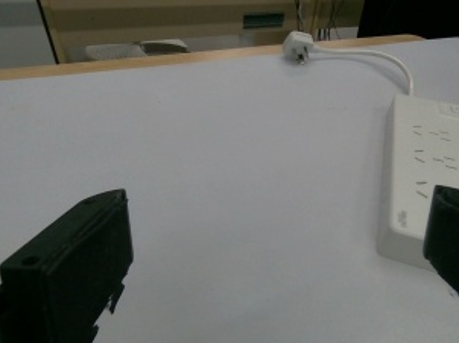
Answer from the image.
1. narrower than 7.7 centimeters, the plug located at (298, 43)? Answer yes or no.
Yes
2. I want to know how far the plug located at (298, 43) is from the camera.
44.5 centimeters, roughly.
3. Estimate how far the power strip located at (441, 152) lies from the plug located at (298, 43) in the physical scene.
It's about 25.8 centimeters.
